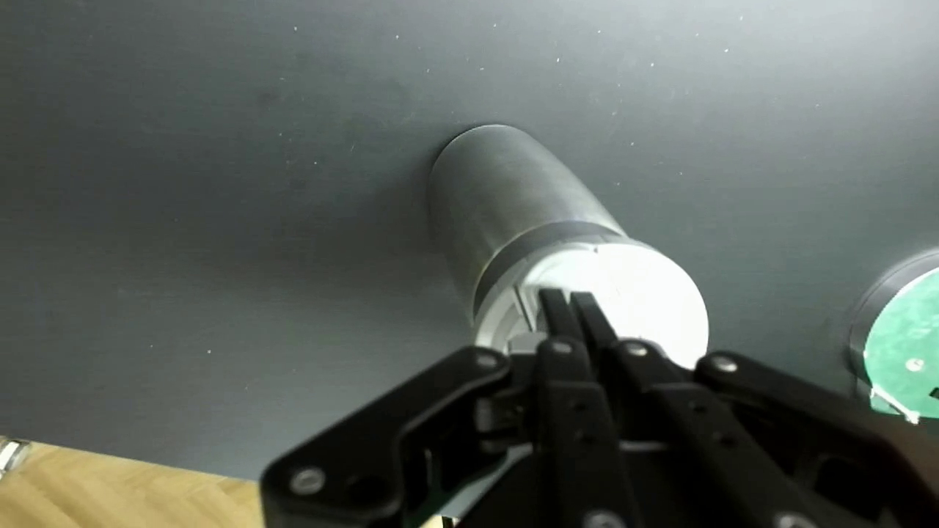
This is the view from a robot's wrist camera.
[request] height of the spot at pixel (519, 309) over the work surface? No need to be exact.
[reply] It's 23 cm up.
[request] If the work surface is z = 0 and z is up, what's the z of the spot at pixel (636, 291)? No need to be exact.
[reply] Its height is 24 cm.
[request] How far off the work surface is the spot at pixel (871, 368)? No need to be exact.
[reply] Its height is 2 cm.
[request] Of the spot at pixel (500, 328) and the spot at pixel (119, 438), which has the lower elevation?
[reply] It's the spot at pixel (119, 438).
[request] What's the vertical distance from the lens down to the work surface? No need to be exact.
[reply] The camera is at 39 cm.
